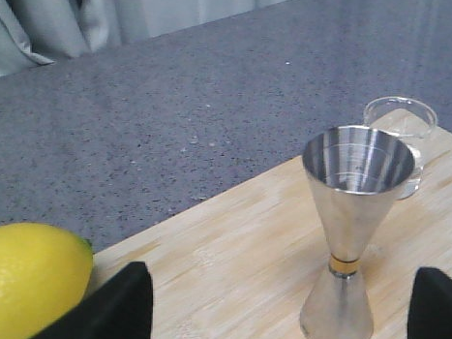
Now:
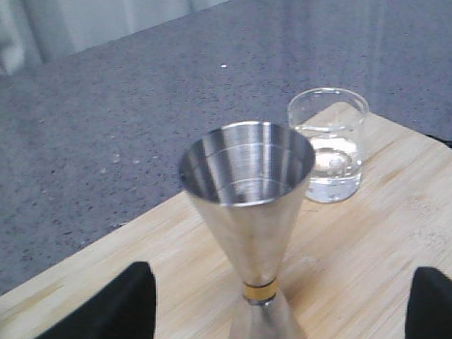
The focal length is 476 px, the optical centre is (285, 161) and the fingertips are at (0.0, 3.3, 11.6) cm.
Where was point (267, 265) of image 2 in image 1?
[358, 245]
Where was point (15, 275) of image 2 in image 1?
[113, 232]
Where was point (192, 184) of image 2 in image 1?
[309, 168]
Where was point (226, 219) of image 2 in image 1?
[341, 201]
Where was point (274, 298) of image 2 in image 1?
[354, 274]
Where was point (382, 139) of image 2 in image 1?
[439, 147]
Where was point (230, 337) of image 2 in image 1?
[308, 302]
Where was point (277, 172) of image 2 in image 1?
[376, 171]
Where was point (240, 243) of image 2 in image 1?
[344, 223]
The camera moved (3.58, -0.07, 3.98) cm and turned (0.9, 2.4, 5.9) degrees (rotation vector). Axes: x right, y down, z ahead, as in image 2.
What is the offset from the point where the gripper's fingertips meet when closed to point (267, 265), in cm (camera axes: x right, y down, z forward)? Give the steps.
Same point in image 1: (358, 245)
Lens distortion: small
Without the rotation = (358, 245) rotated by (-0.9, -2.4, -5.9) degrees = (347, 245)
Disparity in x = 347 - 267 = 80 px
Pixels from centre = 347 - 285 = 62 px
Depth = (focal length * move right - pixels from centre * move ahead) / disparity = (476 * 3.58 - 62 * 3.98) / 80 = (1704.08 - 246.76) / 80 = 1457.32 / 80 = 18.2 cm
Right of the camera = (x - centre x) * depth / focal length = (267 - 285) * 18.2 / 476 = -0.7 cm
Down from the camera = (y - centre y) * depth / focal length = (265 - 161) * 18.2 / 476 = 4.0 cm
Offset = (right, down, depth) - fingertips = (-0.7, 4.0, 18.2) - (0.0, 3.3, 11.6) = (-0.7, 0.7, 6.6) cm
Between the fingers? no
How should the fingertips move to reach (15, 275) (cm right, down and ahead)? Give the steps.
Same point in image 1: (113, 232)
Lens distortion: small
Without the rotation = (113, 232) rotated by (-0.9, -2.4, -5.9) degrees = (98, 260)
Disparity in x = 98 - 15 = 83 px
Pixels from centre = 98 - 285 = -187 px
Depth = (focal length * move right - pixels from centre * move ahead) / disparity = (476 * 3.58 - (-187) * 3.98) / 83 = (1704.08 - (-744.26)) / 83 = 2448.34 / 83 = 29.5 cm
Right of the camera ~ -16.6 cm
Down from the camera ~ 7.0 cm
Offset = (right, down, depth) - fingertips = (-16.6, 7.0, 29.5) - (0.0, 3.3, 11.6) = (-16.6, 3.7, 17.9) cm
Between the fingers? no
